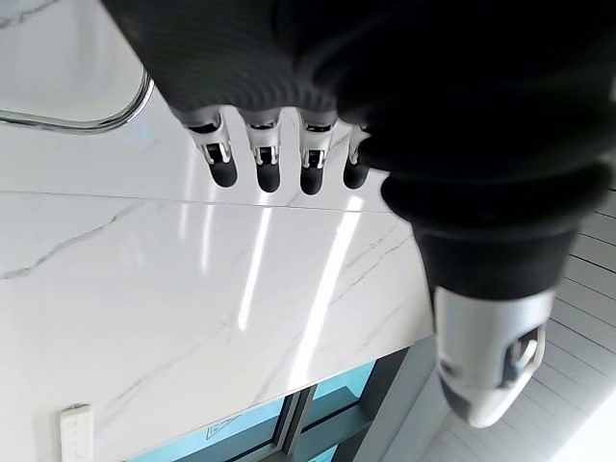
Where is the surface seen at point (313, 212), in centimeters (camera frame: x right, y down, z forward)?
(-0.5, -10.0, 81.7)

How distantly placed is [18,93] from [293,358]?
0.971 metres

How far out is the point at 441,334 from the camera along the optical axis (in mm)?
70

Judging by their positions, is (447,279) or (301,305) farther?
(301,305)

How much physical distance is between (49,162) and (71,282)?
0.236 metres

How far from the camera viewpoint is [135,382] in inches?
30.22

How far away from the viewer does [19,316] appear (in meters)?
0.567

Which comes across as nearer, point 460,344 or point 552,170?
point 552,170

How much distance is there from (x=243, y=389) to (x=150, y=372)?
1.095 ft

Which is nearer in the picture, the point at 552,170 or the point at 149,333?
the point at 552,170

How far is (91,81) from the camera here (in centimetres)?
47.0

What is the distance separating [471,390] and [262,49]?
9.0 centimetres

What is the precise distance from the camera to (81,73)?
45.9cm

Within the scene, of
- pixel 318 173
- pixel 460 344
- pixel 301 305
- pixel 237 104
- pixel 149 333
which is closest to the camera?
pixel 460 344

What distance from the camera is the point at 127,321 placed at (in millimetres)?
685

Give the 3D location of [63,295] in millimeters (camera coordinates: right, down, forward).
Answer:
(-498, 93, 593)

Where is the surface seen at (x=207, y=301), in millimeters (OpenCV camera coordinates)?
(-276, 136, 769)

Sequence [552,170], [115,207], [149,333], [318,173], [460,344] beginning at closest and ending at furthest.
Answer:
[552,170] < [460,344] < [318,173] < [115,207] < [149,333]

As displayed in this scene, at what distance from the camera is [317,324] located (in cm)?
106.9

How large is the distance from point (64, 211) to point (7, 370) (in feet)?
1.197

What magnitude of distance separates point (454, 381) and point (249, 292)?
78.9 cm

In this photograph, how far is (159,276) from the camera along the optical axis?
67.5 centimetres

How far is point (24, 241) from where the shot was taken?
0.518 metres
